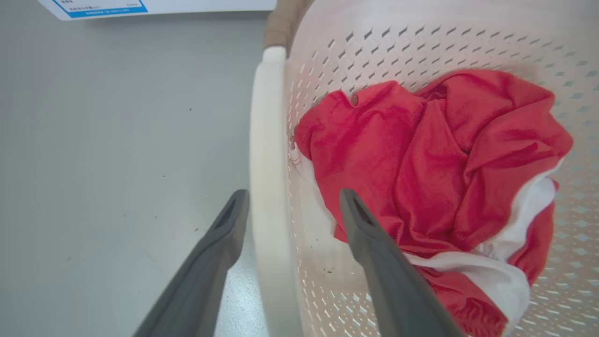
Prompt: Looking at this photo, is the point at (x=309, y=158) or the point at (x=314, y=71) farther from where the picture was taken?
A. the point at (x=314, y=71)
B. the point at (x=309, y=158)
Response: B

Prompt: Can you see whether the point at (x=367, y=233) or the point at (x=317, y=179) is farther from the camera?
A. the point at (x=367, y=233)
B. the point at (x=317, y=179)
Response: B

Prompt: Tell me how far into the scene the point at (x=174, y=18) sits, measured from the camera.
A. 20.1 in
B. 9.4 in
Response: B

